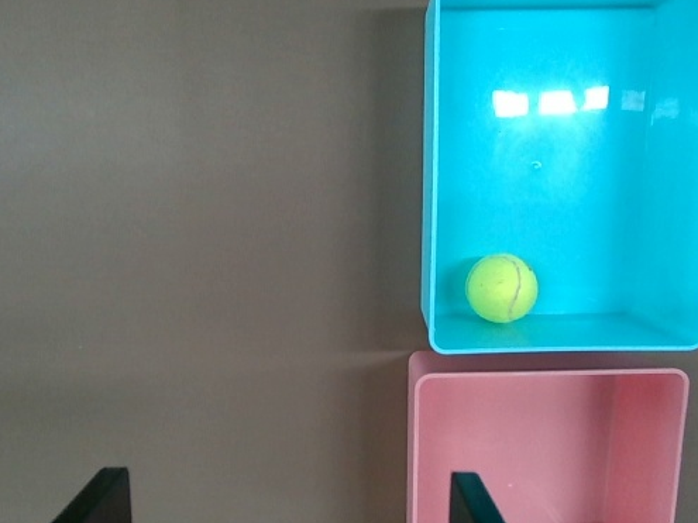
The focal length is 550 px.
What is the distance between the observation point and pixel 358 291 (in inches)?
21.90

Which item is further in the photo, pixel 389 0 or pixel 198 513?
pixel 198 513

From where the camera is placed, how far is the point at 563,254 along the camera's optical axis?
1.842 ft

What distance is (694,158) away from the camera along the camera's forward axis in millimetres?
484

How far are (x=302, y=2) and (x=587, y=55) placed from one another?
27.7 centimetres

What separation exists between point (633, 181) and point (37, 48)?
59.5 centimetres

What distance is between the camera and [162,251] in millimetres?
544

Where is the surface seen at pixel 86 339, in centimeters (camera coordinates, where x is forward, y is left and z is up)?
(55.1, 27.2, -8.0)

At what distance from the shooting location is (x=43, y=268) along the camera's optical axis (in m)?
0.541

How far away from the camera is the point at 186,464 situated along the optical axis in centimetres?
57.1

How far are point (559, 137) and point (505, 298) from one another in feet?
0.565

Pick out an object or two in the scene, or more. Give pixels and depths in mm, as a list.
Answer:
- blue bin (581, 157): 550 mm

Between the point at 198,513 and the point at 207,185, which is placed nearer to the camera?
the point at 207,185

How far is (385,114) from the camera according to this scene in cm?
53.6

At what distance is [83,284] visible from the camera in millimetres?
544

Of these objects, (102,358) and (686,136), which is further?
(102,358)

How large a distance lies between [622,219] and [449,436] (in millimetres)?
285

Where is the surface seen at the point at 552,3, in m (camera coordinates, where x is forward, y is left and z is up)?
(0.522, -0.188, 0.240)
